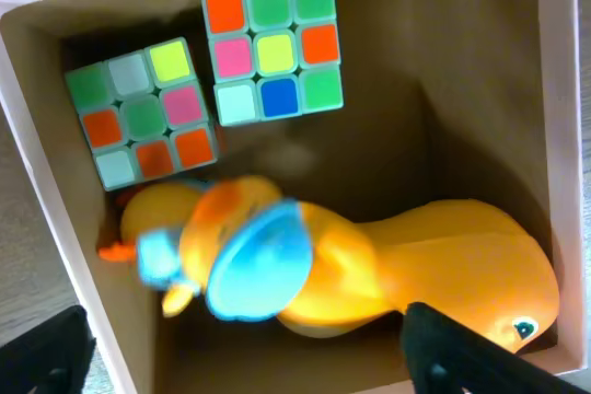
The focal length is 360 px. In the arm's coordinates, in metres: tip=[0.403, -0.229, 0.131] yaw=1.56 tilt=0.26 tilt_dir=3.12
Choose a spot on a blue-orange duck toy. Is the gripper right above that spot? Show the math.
Blue-orange duck toy: pixel (245, 246)
Going straight down, the gripper lands at: (248, 261)
Error right in the image ≈ -0.001 m
Error up in the image ≈ 0.006 m
Image right, in the arm's axes = (cos(yaw), sin(yaw)) = (cos(1.56), sin(1.56)) = (0.011, 1.000)
Image up, in the arm's axes = (-sin(yaw), cos(yaw)) = (-1.000, 0.011)
Move = error right × image right + error up × image up = -0.001 × (0.011, 1.000) + 0.006 × (-1.000, 0.011) = (-0.006, -0.001) m
Goal = tip + move = (0.403, -0.229) + (-0.006, -0.001) = (0.397, -0.230) m
Length of the move = √((-0.006)² + (-0.001)²) = 0.006 m
Lined up (within 0.02 m)? 0.006 < 0.02, so yes
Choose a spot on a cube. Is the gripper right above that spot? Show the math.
Cube: pixel (143, 120)
Going straight down, the gripper lands at: (248, 261)
Error right in the image ≈ -0.048 m
Error up in the image ≈ 0.054 m
Image right, in the arm's axes = (cos(yaw), sin(yaw)) = (cos(1.56), sin(1.56)) = (0.011, 1.000)
Image up, in the arm's axes = (-sin(yaw), cos(yaw)) = (-1.000, 0.011)
Move = error right × image right + error up × image up = -0.048 × (0.011, 1.000) + 0.054 × (-1.000, 0.011) = (-0.055, -0.047) m
Goal = tip + move = (0.403, -0.229) + (-0.055, -0.047) = (0.348, -0.276) m
Length of the move = √((-0.055)² + (-0.047)²) = 0.072 m
Lined up (within 0.02 m)? 0.072 ≥ 0.02, so no
